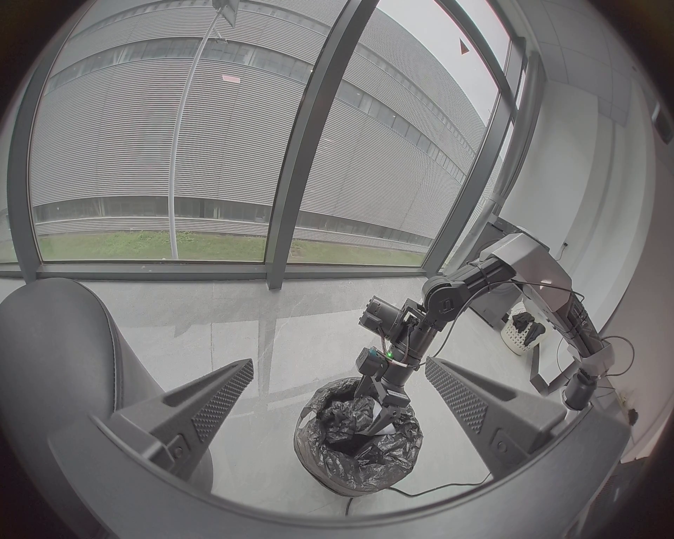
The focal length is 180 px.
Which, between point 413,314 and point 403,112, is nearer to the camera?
point 413,314

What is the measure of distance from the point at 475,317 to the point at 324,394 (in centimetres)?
155.2

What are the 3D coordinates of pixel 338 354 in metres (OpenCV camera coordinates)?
(0.010, 0.334, 0.678)

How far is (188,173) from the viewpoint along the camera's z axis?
53.5 cm

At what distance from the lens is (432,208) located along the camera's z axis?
1277mm

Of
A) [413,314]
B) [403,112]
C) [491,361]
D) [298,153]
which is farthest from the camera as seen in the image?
[491,361]

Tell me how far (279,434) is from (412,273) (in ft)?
4.881

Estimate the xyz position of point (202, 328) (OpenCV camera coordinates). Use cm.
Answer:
(-49.0, 21.3, 55.9)

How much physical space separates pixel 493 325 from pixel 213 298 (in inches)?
78.30

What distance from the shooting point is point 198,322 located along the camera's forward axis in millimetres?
571

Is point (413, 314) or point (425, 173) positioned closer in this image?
point (413, 314)

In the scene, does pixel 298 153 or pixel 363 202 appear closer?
pixel 298 153

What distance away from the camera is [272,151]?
64.4 cm

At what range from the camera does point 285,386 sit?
50.8 cm

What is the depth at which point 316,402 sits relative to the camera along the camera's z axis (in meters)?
0.298

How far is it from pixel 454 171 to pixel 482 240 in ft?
2.091

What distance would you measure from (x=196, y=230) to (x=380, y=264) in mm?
1199

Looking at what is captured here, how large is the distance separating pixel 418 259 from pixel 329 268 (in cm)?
93.3

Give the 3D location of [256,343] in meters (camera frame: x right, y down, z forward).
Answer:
(-0.289, 0.264, 0.601)

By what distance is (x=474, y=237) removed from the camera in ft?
4.778

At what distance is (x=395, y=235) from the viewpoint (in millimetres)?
1271

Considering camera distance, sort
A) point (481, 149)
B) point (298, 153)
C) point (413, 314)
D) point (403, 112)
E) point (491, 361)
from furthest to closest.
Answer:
point (481, 149)
point (491, 361)
point (403, 112)
point (298, 153)
point (413, 314)

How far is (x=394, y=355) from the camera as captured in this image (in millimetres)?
266
